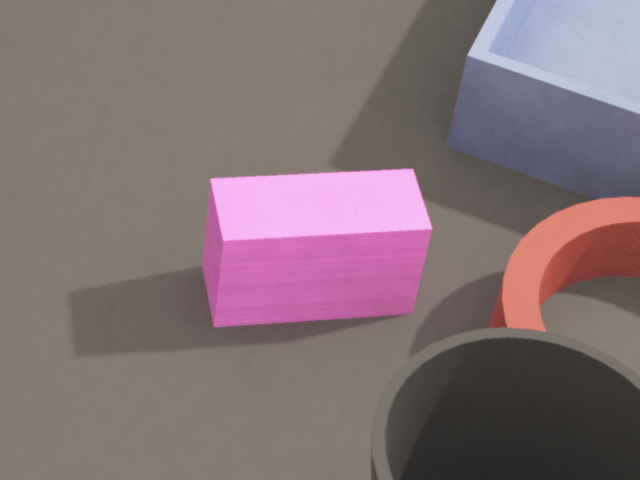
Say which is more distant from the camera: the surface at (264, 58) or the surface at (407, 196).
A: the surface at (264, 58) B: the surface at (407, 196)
A
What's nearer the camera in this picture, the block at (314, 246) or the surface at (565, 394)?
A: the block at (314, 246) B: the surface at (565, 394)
B
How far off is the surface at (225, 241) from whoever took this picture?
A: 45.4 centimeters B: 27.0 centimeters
A
